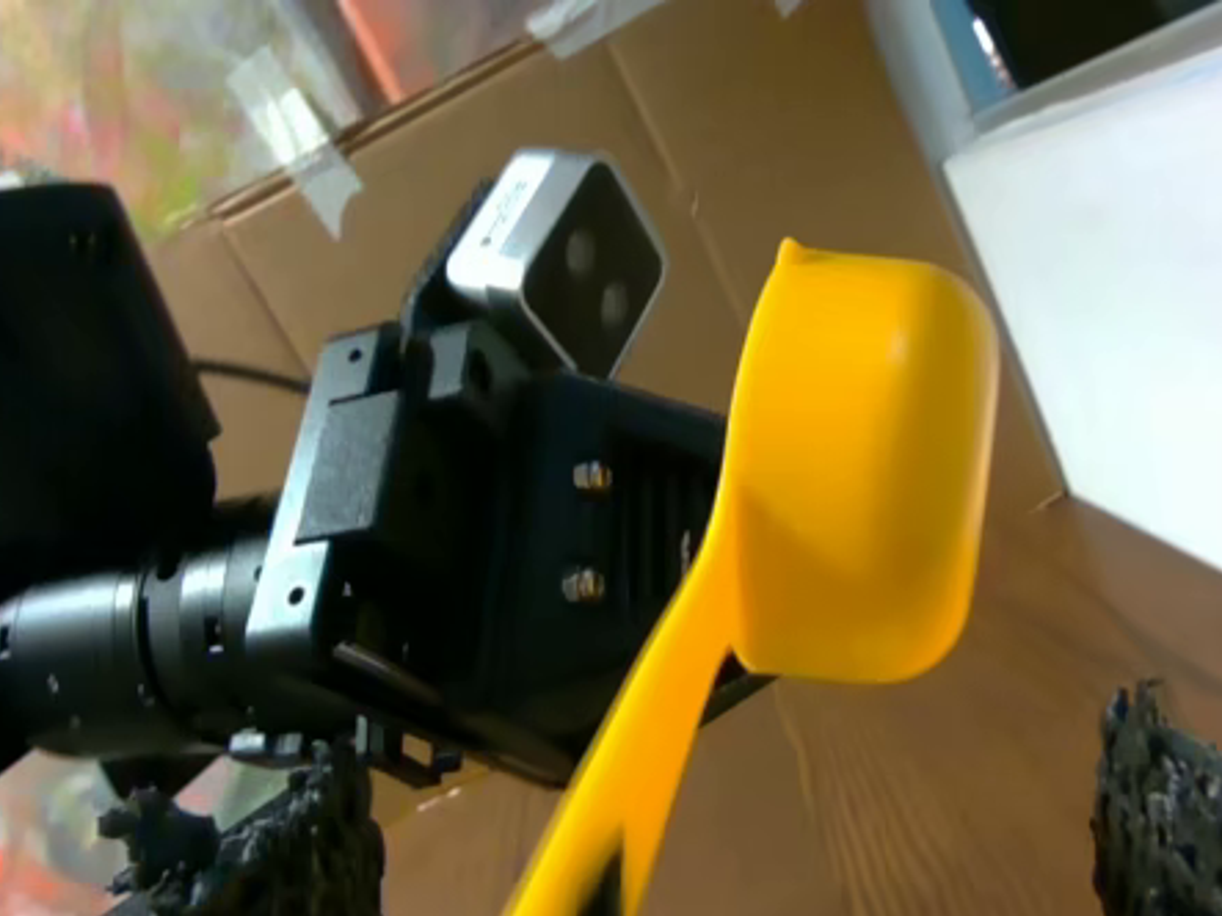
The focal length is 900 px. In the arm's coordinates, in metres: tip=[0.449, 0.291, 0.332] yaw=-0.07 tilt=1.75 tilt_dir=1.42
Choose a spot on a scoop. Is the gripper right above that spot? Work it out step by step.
Scoop: pixel (828, 583)
Going straight down, the gripper lands at: (698, 820)
Error right in the picture ≈ 0.022 m
Error up in the picture ≈ 0.028 m
Picture right, in the arm's axes = (cos(yaw), sin(yaw)) = (cos(-0.07), sin(-0.07)) = (0.998, -0.070)
Picture up, in the arm's axes = (-sin(yaw), cos(yaw)) = (0.070, 0.998)
Move = error right × picture right + error up × picture up = 0.022 × (0.998, -0.070) + 0.028 × (0.070, 0.998) = (0.024, 0.026) m
New position = tip + move = (0.449, 0.291) + (0.024, 0.026) = (0.473, 0.317) m
Distance to move = √(0.024² + 0.026²) = 0.035 m
Lined up (within 0.02 m)? 0.035 ≥ 0.02, so no
